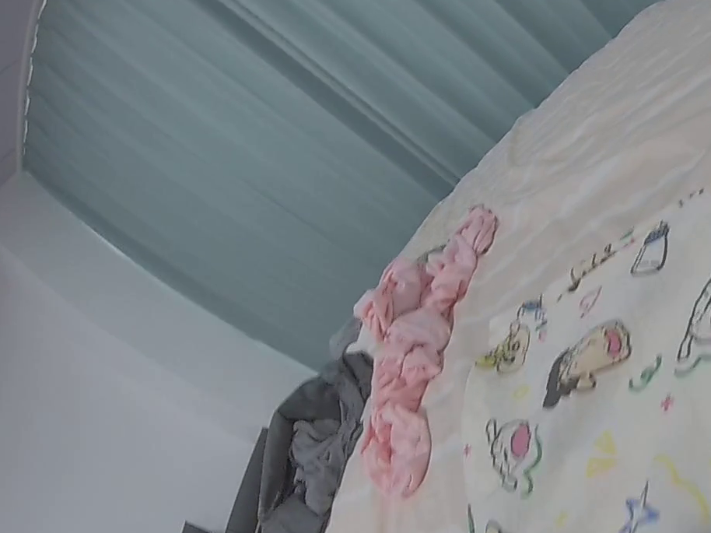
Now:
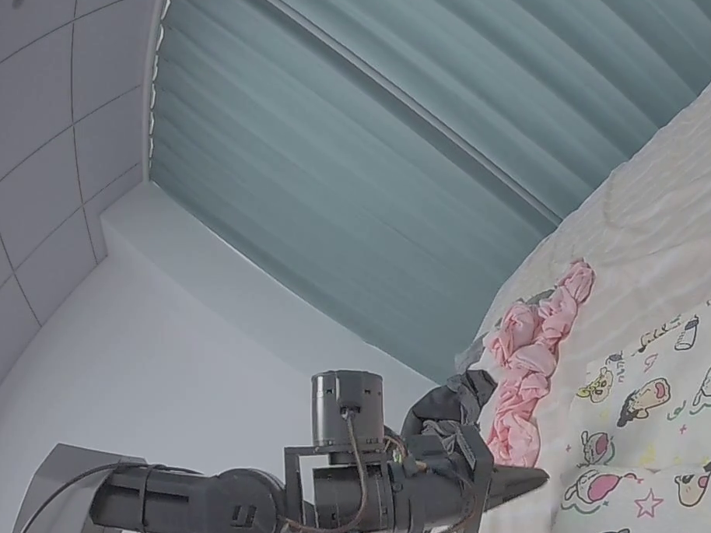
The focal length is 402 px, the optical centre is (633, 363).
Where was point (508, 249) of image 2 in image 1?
[402, 219]
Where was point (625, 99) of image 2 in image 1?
[537, 46]
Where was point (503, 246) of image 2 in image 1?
[397, 216]
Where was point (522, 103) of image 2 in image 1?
[418, 50]
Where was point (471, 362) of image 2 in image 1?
[348, 344]
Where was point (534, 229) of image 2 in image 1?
[430, 193]
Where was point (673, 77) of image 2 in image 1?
[590, 21]
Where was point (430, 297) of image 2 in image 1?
[318, 280]
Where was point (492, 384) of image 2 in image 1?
[371, 367]
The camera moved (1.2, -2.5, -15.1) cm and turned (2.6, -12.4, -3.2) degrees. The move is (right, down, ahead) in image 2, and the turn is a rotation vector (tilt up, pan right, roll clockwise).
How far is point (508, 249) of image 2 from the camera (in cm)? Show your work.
Match in image 1: (402, 219)
Lens distortion: too large to triangulate
Estimated depth ≈ 180.6 cm
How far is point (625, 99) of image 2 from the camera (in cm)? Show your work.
Match in image 1: (537, 46)
Lens distortion: too large to triangulate
Estimated depth ≈ 129.9 cm
